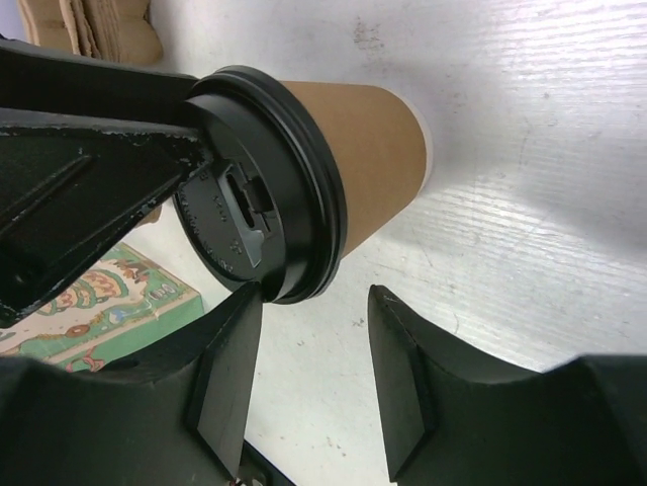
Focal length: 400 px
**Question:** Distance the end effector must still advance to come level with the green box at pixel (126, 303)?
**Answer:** Around 13.8 cm to go.

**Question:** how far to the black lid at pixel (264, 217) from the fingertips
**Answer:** About 3.8 cm.

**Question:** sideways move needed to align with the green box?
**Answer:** 20.2 cm to the left, more or less.

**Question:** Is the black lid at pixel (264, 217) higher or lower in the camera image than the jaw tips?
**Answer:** In the camera image, the black lid at pixel (264, 217) appears higher than the jaw tips.

